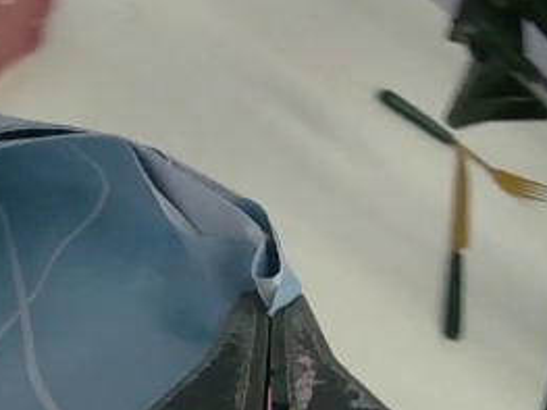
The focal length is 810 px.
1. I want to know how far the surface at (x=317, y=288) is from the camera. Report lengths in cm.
61.7 cm
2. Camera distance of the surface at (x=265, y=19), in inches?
28.5 in
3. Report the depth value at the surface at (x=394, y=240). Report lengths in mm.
678 mm
